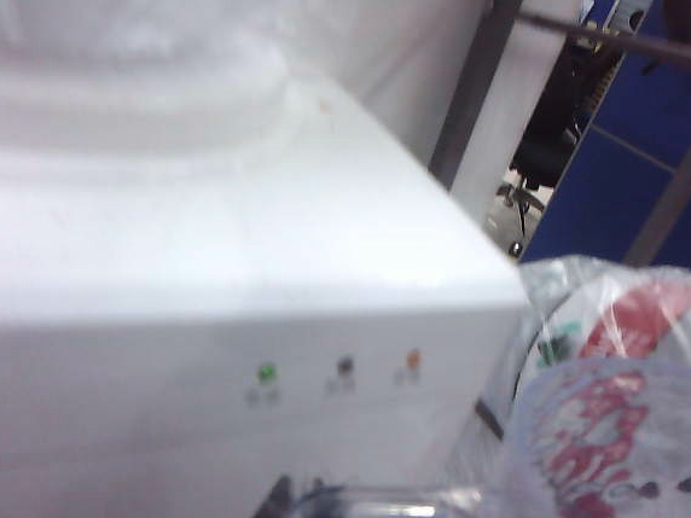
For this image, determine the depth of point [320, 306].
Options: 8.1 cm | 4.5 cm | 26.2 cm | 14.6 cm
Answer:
14.6 cm
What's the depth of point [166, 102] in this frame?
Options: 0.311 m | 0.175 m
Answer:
0.175 m
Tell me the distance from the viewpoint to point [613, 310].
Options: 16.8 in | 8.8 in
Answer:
16.8 in
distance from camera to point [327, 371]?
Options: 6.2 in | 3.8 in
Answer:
6.2 in
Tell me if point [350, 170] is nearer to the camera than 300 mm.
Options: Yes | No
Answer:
Yes
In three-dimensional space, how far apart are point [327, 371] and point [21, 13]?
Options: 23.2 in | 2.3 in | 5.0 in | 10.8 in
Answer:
5.0 in
